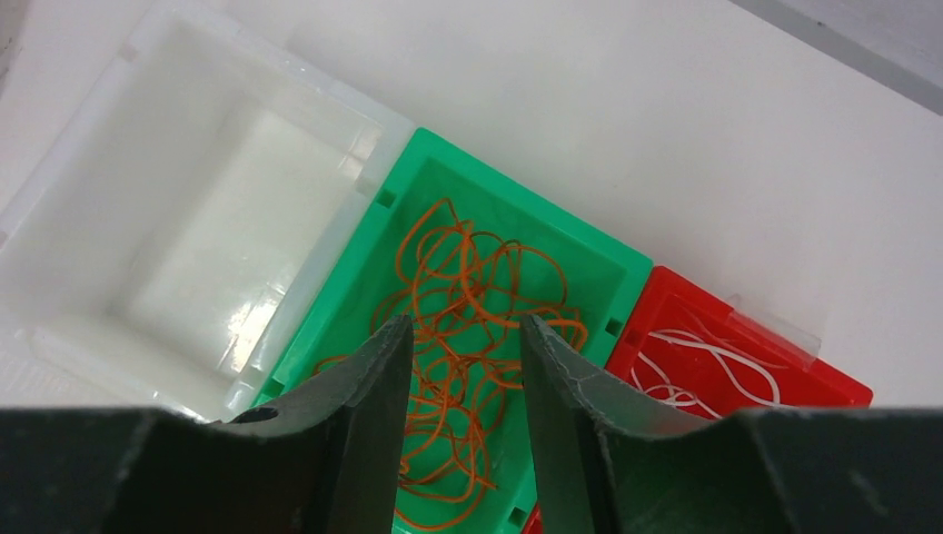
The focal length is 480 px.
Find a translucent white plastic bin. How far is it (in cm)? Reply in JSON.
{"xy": [181, 217], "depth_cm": 26.6}
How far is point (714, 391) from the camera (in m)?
0.25
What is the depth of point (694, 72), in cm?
31.0
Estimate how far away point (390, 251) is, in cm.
21.9
